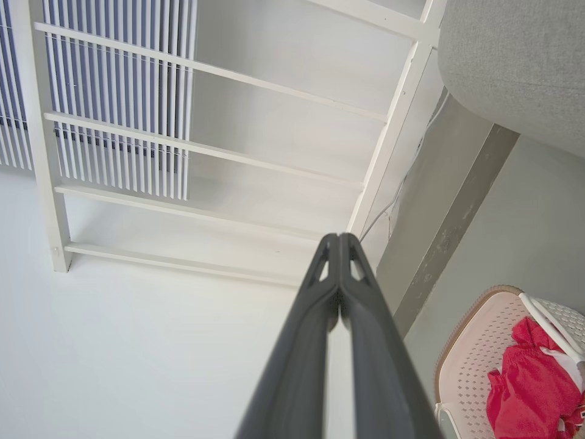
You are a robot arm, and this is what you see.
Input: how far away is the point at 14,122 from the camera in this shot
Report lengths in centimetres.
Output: About 93.2 centimetres.
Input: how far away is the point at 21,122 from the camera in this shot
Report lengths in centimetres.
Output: About 90.7 centimetres.
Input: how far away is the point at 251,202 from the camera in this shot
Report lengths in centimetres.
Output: About 107.4 centimetres.
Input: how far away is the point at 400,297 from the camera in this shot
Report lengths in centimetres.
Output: About 83.7 centimetres.
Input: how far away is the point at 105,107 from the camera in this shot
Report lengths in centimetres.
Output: About 77.8 centimetres.
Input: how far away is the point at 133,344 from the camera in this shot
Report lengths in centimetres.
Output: About 92.3 centimetres.
